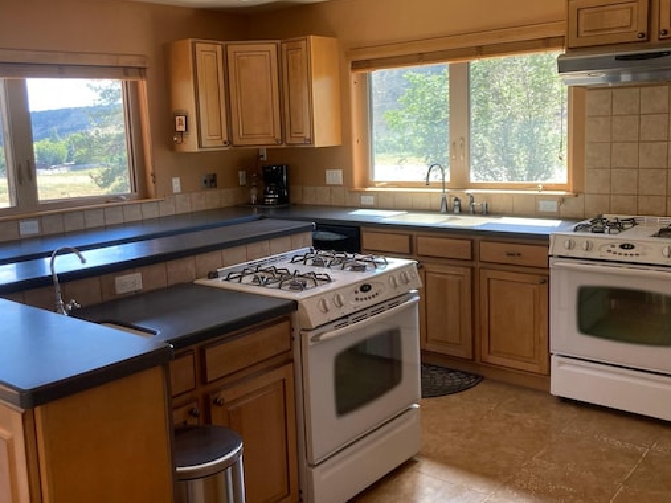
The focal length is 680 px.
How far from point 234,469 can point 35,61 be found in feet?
10.5

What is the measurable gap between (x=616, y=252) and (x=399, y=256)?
52.4 inches

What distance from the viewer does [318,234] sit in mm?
4646

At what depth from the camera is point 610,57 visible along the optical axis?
3410 millimetres

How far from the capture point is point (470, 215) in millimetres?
4492

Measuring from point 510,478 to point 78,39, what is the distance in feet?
11.9

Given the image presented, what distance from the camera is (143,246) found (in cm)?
295

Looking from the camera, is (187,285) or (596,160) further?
(596,160)

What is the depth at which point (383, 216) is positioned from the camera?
4.57m

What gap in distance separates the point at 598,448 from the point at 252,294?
1807 millimetres

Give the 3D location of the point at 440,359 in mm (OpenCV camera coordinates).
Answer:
(648, 668, 4279)

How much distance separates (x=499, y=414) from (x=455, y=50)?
2329 millimetres

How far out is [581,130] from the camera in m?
4.06

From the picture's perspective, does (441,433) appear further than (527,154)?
No

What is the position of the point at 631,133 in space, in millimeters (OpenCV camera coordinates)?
(1664, -666, 3851)

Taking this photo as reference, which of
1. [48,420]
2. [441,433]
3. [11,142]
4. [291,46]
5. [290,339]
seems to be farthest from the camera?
[291,46]

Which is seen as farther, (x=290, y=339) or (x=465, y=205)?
(x=465, y=205)

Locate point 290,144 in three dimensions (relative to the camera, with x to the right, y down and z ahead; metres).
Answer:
(-0.34, -0.80, 5.12)

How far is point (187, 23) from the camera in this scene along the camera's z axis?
199 inches

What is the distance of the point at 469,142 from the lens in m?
4.62

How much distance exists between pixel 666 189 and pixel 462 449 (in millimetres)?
1854

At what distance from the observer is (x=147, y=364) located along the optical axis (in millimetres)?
1515

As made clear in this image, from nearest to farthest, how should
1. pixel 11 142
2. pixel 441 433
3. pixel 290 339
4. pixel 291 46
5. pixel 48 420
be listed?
1. pixel 48 420
2. pixel 290 339
3. pixel 441 433
4. pixel 11 142
5. pixel 291 46
